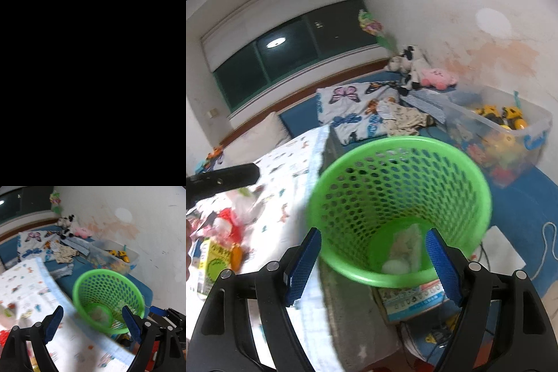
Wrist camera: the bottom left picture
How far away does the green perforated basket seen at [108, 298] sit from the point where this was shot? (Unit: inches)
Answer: ~18.7 inches
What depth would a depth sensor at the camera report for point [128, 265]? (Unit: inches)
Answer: ~23.6 inches
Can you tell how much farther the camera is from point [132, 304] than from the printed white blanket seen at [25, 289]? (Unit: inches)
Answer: ~3.3 inches
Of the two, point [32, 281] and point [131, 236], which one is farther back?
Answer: point [131, 236]
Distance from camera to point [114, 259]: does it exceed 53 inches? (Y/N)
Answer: N
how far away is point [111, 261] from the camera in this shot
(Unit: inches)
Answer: ~28.0 inches
